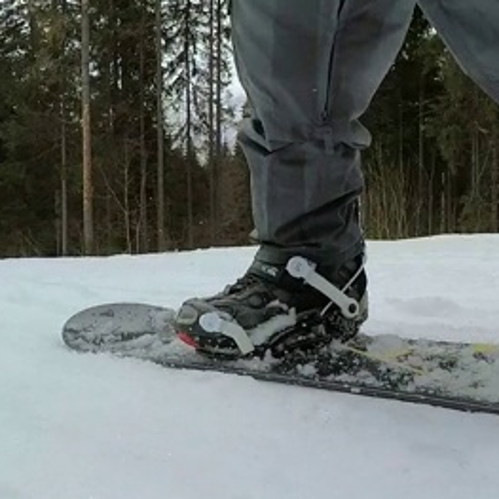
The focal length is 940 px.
> How far off is the white binding lever at (323, 285) from whoever took this picture? Reply in plain English.
The white binding lever at (323, 285) sits 4.5 feet from the camera.
